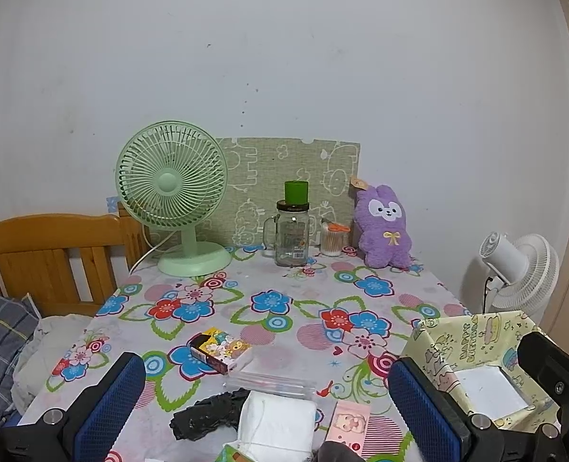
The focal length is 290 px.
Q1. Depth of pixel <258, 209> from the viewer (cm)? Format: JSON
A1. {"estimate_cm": 75.6}

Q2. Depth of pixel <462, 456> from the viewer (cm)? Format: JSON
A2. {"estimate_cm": 5.0}

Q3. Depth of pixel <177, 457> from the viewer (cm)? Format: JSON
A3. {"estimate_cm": 20.6}

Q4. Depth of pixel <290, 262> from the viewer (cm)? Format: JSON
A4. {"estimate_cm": 64.8}

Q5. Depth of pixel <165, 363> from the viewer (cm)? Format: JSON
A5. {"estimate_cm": 33.9}

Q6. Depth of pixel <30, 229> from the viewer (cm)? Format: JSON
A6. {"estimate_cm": 66.0}

